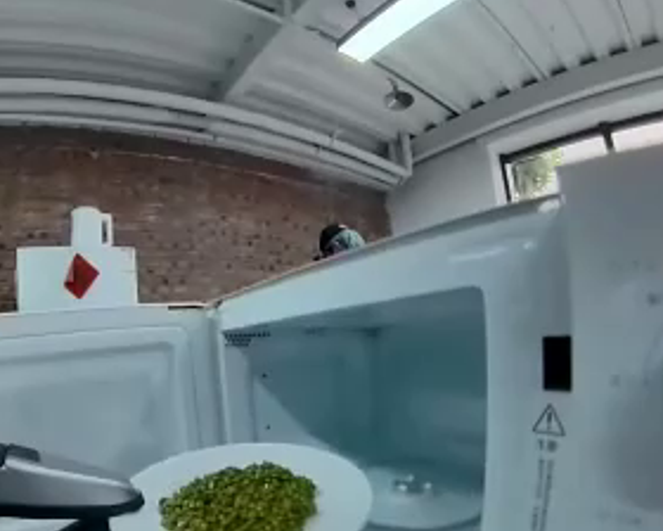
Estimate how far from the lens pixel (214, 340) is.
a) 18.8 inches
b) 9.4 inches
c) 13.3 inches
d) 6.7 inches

c

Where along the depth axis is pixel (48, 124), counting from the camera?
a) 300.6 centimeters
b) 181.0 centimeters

b

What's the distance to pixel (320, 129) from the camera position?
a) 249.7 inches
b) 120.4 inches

b

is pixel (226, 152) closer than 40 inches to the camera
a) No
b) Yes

a

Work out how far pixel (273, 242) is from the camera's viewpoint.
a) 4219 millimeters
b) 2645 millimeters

b

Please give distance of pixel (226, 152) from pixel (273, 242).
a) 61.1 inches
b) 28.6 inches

b

